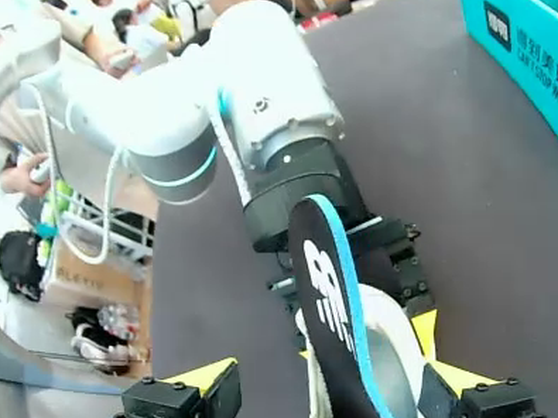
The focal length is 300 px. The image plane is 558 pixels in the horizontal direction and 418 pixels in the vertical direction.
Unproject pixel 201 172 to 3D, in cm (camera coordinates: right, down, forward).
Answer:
(-9.0, -4.3, 33.4)

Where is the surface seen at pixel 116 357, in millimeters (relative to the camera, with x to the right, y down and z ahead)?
(-1167, 938, 1636)

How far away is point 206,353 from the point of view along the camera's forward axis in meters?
0.36

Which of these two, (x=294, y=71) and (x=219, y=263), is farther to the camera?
(x=219, y=263)

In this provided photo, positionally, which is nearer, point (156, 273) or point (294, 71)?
point (294, 71)

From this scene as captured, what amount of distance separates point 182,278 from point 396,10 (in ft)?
2.03

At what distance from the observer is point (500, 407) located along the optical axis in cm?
5.1

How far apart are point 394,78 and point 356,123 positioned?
0.10 meters

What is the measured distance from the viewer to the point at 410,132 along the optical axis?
0.32m

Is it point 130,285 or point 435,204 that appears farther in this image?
point 130,285

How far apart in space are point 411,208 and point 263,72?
19.3 centimetres

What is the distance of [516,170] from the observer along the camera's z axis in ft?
0.74

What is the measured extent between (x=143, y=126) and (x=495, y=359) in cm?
37.0

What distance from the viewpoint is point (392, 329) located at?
175 millimetres

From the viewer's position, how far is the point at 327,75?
0.46 m

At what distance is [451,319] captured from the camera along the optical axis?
21.1 centimetres

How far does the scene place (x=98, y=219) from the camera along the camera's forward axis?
170.8 cm
